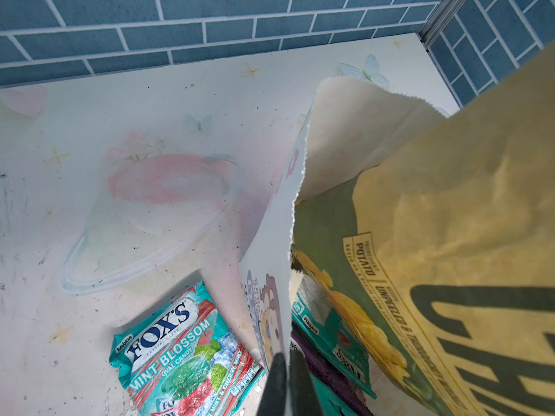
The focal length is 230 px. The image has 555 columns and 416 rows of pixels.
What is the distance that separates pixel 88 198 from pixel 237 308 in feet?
0.817

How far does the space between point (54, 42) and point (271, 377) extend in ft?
1.646

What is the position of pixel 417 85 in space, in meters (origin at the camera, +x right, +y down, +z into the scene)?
(0.328, -0.265, 0.554)

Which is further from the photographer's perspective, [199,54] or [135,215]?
[199,54]

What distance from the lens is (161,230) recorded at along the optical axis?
0.337 metres

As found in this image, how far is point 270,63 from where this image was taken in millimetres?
476

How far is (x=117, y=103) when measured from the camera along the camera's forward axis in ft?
1.265

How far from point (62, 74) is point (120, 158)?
17.2 cm

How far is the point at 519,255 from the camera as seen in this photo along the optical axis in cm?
6.0

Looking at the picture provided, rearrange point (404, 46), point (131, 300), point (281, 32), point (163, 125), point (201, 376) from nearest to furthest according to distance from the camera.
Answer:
point (201, 376), point (131, 300), point (163, 125), point (281, 32), point (404, 46)

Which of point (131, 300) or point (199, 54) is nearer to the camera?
point (131, 300)

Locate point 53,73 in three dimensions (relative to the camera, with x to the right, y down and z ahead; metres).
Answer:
(-0.345, -0.193, 0.393)

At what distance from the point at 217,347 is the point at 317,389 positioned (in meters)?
0.124

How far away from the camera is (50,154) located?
34.2cm

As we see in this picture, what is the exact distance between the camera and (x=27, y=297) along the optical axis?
283 millimetres

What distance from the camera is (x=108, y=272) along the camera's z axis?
12.10 inches

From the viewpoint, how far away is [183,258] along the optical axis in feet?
1.081

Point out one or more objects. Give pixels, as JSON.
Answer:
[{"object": "clear round dish", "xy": [150, 220]}]
